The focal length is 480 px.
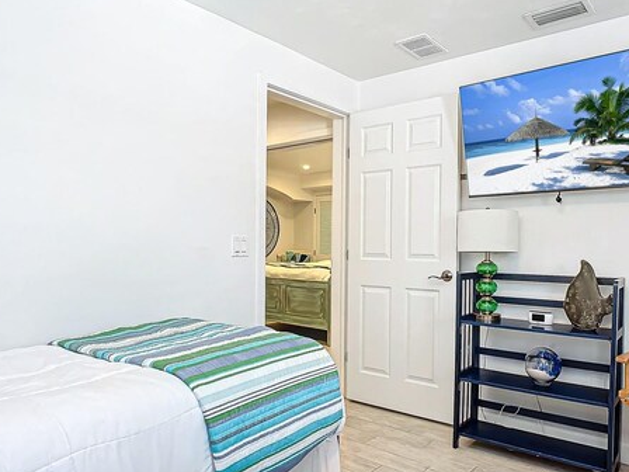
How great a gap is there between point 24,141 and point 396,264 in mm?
2344

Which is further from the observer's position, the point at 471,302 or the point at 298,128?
the point at 298,128

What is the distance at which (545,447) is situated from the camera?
2.58 meters

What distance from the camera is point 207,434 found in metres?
1.33

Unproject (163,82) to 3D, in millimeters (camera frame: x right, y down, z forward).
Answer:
(-765, -782, 2526)

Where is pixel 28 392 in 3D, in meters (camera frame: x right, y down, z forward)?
(-0.73, 0.40, 1.25)

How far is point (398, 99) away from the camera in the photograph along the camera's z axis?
3632 mm

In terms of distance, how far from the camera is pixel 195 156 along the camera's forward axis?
2674 mm

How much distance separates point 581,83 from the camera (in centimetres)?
258

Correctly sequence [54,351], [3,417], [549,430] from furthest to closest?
[549,430] → [54,351] → [3,417]

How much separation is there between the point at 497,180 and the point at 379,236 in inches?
37.3

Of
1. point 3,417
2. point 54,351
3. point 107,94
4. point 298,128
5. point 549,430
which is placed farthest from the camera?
point 298,128

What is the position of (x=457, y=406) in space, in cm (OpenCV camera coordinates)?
(86, 103, 281)

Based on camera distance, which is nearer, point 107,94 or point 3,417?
point 3,417

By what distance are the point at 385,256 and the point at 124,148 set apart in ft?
6.31

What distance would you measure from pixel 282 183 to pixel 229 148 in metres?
5.65

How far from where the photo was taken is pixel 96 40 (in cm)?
228

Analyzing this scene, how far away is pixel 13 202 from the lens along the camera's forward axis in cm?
200

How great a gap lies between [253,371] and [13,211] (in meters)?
1.24

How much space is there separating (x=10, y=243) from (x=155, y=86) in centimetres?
102

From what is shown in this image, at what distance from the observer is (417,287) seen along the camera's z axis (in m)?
3.32

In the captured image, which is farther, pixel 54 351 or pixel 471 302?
pixel 471 302

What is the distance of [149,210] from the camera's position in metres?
2.46
